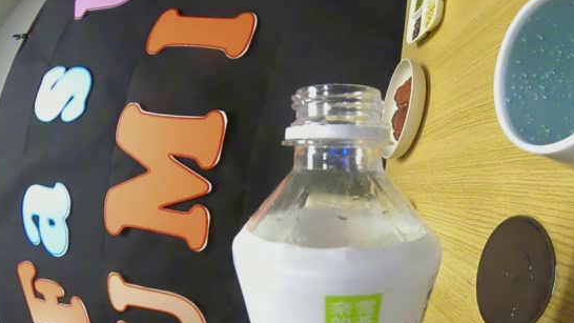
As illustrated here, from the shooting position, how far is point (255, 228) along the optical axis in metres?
0.087

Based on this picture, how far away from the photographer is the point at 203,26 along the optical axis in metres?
0.817

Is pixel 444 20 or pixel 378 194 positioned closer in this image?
pixel 378 194

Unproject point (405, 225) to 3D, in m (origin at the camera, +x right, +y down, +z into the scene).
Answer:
(0.029, 0.018, 0.081)

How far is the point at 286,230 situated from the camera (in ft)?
0.266

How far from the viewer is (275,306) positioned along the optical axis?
0.077 meters

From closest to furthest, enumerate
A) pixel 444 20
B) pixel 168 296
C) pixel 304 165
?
pixel 304 165
pixel 444 20
pixel 168 296

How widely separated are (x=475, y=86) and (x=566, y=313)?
0.929 feet

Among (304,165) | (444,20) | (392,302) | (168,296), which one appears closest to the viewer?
(392,302)

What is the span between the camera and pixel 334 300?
0.071 m

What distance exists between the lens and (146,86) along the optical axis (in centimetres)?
80.5

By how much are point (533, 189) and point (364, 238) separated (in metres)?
0.181

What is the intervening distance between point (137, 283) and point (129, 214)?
19.6 cm

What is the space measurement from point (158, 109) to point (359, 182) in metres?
0.785

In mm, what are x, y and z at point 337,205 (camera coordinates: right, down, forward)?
(12, 12, 83)

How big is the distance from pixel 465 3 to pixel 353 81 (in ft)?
1.208

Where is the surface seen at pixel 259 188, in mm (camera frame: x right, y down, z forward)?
(-60, 66, 738)

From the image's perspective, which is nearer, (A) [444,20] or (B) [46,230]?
(A) [444,20]

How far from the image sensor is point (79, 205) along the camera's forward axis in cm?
78.9

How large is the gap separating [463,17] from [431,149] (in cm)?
23.3

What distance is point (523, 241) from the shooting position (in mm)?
177

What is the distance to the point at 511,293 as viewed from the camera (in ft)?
0.557

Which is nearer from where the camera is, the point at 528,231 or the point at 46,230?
the point at 528,231
